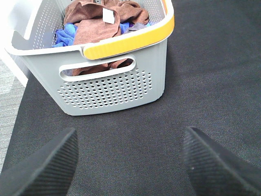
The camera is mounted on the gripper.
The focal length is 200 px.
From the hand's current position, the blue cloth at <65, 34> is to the left.
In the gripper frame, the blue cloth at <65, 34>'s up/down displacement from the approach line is two centimetres up.
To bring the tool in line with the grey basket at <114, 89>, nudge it left.
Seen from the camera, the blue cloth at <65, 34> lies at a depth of forty-nine centimetres.
